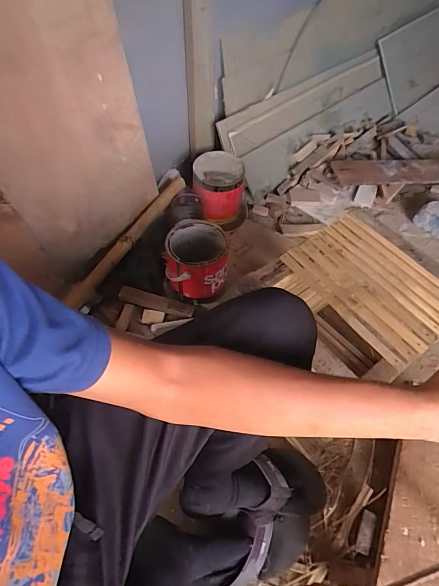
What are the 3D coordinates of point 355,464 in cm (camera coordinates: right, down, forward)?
(27.2, 34.4, 75.3)

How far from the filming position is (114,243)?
101.6 centimetres

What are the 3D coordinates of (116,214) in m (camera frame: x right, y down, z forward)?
(-0.279, -0.213, 1.017)

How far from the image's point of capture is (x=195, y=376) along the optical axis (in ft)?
1.215

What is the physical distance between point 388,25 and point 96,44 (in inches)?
50.84

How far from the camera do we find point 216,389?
1.211ft

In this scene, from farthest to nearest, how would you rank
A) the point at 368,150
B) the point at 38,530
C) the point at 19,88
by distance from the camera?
the point at 368,150
the point at 19,88
the point at 38,530

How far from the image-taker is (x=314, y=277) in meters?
0.642

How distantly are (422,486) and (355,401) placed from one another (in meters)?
0.299

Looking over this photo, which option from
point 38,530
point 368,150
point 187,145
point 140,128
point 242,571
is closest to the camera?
point 38,530

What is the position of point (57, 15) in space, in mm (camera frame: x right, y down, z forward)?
(-305, -521, 705)

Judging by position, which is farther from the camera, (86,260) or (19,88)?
(86,260)

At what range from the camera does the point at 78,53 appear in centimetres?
76.6

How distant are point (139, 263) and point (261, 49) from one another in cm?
72.3

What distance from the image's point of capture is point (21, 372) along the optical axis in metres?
0.276

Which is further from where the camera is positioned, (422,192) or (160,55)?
(422,192)

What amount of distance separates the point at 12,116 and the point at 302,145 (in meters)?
0.901

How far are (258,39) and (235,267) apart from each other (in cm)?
64.3

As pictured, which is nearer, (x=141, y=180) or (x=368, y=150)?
(x=141, y=180)

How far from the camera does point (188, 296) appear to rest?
0.946 metres

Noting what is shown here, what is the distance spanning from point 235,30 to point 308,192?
1.679ft

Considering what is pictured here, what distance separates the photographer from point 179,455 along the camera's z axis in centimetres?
44.9

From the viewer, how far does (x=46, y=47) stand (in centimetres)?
72.4
